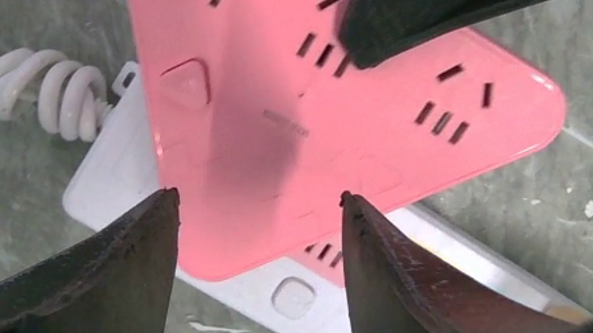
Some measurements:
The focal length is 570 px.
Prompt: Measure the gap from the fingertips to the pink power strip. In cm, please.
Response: About 3.5 cm.

